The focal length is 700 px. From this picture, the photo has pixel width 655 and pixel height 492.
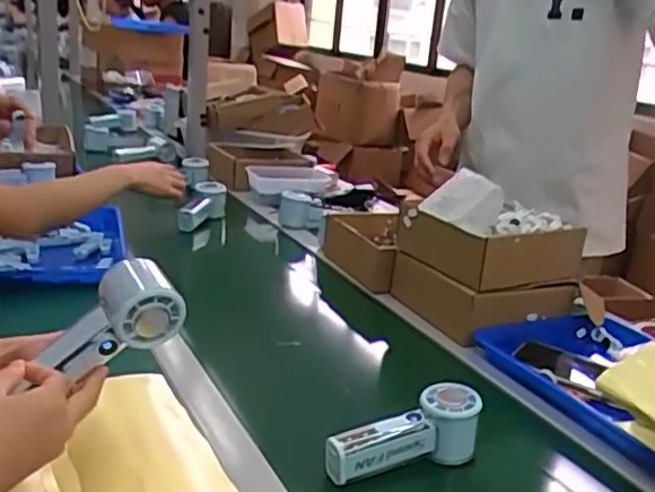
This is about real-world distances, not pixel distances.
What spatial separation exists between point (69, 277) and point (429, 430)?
559 mm

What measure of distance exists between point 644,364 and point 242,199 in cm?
95.9

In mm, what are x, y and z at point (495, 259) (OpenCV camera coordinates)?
(213, 17, 874)

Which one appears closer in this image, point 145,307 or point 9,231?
point 145,307

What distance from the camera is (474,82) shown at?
132.0cm

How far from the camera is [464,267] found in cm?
89.4

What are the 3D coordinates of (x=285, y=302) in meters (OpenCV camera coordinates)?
(-0.088, 0.119, 1.470)

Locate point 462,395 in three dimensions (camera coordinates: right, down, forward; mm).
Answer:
(130, 144, 664)

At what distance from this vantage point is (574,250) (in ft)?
3.118

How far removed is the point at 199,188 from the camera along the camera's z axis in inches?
51.94

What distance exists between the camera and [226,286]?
4.844 feet

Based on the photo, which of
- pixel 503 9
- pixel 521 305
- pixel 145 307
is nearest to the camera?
pixel 145 307

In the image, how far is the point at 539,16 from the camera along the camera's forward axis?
117.5 centimetres

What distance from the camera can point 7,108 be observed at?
966mm

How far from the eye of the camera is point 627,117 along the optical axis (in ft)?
3.534

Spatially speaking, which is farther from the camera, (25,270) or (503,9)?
(503,9)

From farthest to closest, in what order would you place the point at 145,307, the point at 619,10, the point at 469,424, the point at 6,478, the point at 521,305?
the point at 619,10 → the point at 521,305 → the point at 469,424 → the point at 145,307 → the point at 6,478

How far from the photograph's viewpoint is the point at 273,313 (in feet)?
4.871

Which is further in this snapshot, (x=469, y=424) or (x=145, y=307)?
(x=469, y=424)

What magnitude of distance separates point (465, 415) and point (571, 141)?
1.969ft

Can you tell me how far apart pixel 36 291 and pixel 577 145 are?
0.818m

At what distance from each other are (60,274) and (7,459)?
0.501 meters

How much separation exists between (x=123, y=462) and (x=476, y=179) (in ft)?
1.839
